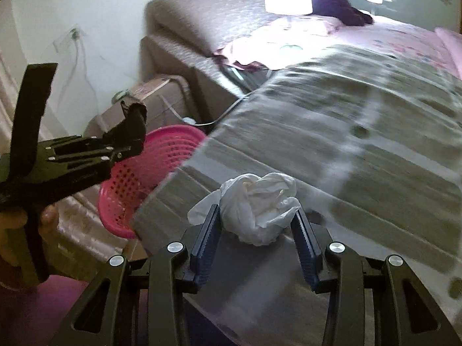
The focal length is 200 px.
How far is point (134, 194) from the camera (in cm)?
33.2
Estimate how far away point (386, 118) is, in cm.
17.5
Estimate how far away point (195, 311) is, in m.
0.095
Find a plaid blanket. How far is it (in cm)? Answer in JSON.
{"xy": [406, 162], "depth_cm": 13.9}
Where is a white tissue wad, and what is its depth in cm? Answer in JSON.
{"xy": [257, 207], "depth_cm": 11.1}
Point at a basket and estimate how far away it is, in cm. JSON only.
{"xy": [168, 147], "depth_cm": 34.8}
